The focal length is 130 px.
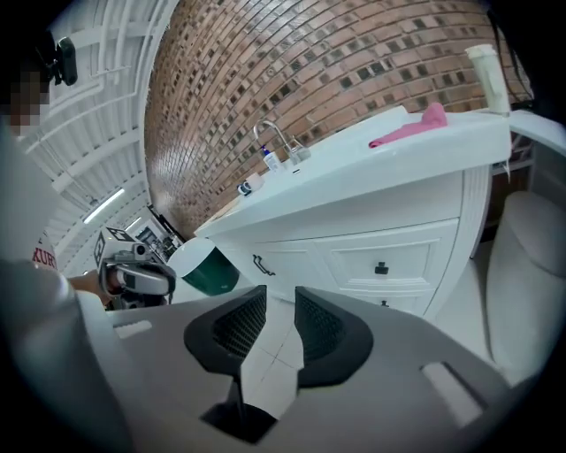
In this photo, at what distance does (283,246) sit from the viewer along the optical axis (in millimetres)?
415

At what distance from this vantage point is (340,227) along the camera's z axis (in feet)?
0.87

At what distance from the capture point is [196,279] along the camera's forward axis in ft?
4.24

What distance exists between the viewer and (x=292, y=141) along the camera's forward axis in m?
0.71

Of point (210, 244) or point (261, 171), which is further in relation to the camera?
point (210, 244)

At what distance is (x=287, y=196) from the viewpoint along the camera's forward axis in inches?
9.59

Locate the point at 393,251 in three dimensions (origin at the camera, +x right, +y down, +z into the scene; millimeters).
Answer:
(240, 62, 231)

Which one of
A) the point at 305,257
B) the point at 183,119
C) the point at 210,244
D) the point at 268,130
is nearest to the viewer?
the point at 305,257

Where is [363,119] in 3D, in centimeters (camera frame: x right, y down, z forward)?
(38.3, -48.6, 47.4)

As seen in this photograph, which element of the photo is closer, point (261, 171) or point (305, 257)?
point (305, 257)

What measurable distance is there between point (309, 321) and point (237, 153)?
110.7cm

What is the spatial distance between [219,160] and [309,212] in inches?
44.25

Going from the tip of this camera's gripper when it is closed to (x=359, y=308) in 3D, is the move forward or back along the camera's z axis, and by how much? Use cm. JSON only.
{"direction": "back", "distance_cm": 4.4}

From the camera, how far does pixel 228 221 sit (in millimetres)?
418

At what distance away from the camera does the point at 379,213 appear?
0.661 ft

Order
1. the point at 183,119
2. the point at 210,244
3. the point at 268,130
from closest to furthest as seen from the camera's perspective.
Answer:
1. the point at 268,130
2. the point at 183,119
3. the point at 210,244

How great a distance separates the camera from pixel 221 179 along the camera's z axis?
120.0cm

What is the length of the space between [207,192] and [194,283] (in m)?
1.09

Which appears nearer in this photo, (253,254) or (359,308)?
(359,308)

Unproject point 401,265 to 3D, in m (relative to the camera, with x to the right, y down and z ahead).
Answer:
(0.280, 0.101, 0.239)

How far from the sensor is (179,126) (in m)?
0.99

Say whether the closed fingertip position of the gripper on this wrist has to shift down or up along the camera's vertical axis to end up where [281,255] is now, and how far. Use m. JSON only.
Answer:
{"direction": "down", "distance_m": 0.061}

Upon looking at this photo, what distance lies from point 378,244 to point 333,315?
0.25 metres

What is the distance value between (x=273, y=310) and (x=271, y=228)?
82.5cm

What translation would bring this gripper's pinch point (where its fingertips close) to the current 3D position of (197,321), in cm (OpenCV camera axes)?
(-3.5, -0.3, -5.5)

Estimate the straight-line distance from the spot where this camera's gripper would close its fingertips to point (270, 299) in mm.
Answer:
1052

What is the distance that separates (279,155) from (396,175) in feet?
2.54
